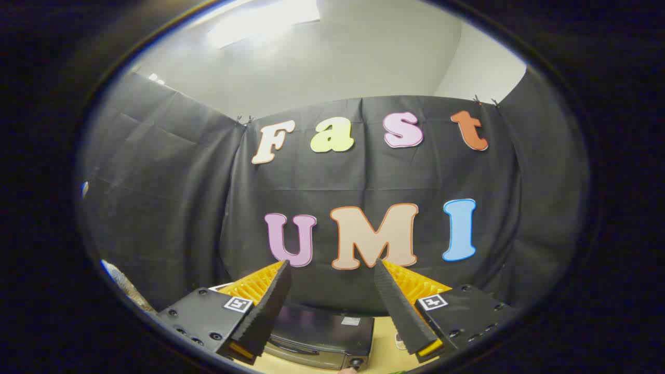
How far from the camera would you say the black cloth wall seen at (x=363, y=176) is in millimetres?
Roughly 733mm.
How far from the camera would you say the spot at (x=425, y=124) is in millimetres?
Roughly 726mm.
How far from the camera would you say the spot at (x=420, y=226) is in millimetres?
Roughly 617mm.
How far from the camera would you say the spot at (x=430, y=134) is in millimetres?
Roughly 707mm.
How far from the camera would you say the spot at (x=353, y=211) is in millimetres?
Roughly 690mm.
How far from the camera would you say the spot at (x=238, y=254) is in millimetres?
Roughly 783mm.
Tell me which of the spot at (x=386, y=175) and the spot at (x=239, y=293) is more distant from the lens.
The spot at (x=386, y=175).
